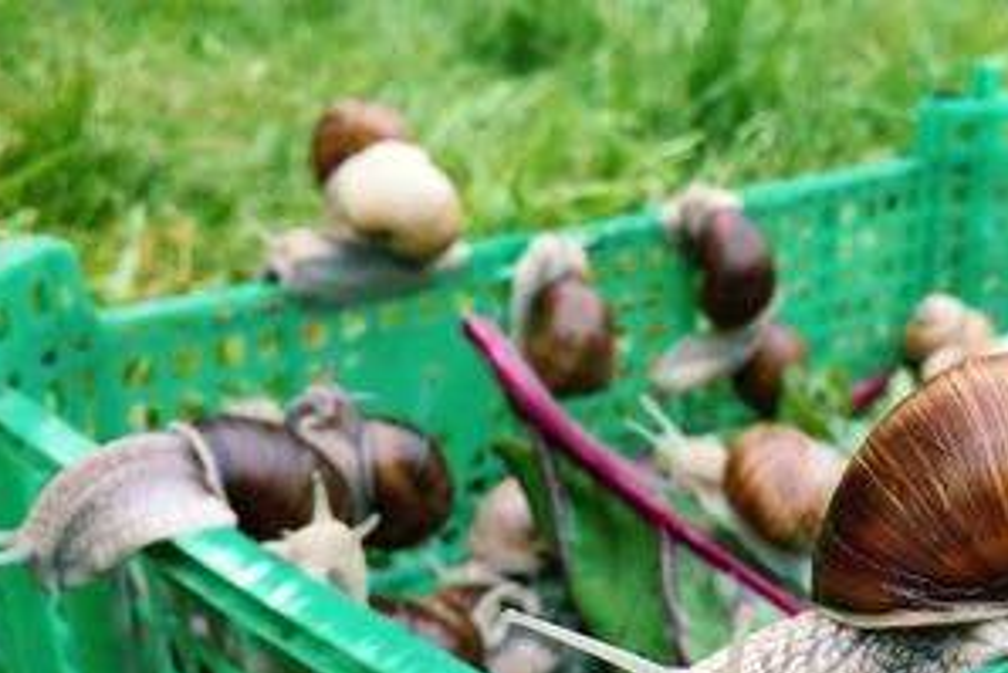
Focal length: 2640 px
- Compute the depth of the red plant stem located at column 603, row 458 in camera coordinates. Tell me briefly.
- 39.9 cm.
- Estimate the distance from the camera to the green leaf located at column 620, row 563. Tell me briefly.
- 40.3 cm from the camera.
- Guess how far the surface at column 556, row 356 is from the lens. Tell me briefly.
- It's 43.2 cm away.
